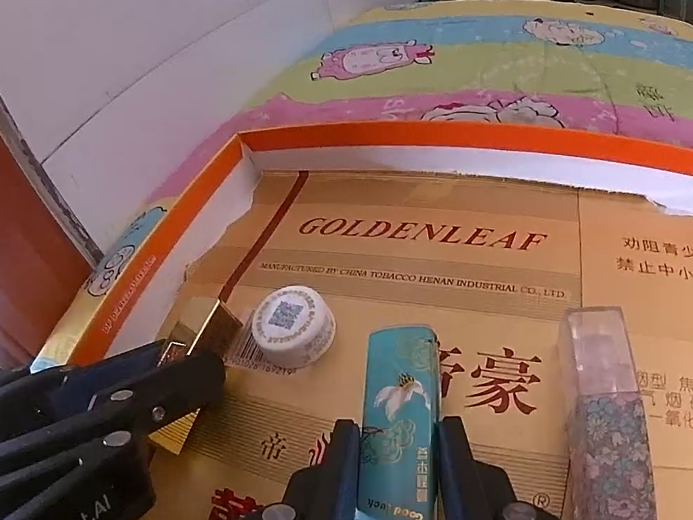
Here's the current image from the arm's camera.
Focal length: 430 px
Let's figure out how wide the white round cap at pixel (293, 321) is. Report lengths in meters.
0.028 meters
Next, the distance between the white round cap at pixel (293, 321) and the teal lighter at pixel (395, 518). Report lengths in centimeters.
7.8 centimeters
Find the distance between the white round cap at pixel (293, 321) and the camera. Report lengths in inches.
5.9 inches
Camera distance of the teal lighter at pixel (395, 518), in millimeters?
103 millimeters
